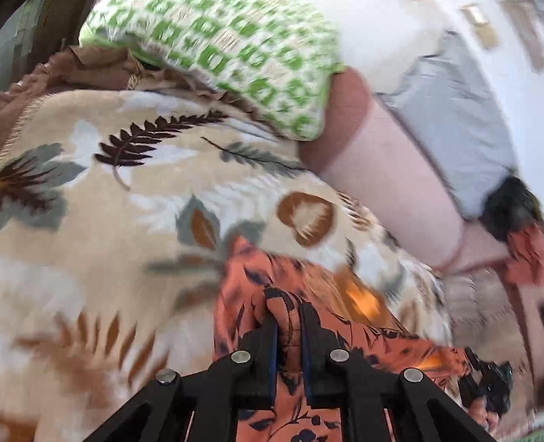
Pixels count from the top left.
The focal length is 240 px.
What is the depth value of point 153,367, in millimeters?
~158 millimeters
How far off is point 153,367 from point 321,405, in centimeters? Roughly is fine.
~17 centimeters
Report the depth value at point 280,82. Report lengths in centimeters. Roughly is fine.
~34 centimeters
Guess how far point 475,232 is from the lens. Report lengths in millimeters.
~792 millimeters
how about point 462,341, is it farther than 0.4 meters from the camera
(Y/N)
Y
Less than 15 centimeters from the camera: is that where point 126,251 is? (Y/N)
N
